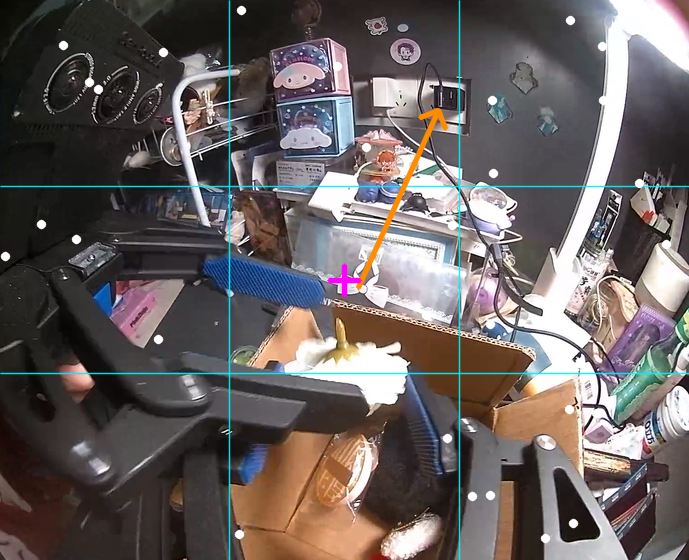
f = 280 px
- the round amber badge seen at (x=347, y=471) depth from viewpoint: 18.7 cm
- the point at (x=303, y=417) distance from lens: 6.9 cm
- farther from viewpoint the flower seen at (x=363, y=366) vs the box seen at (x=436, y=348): the box
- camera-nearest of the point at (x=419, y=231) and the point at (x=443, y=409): the point at (x=443, y=409)
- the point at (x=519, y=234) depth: 42.6 cm
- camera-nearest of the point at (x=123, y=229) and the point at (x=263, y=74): the point at (x=123, y=229)
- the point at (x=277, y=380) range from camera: 6.6 cm
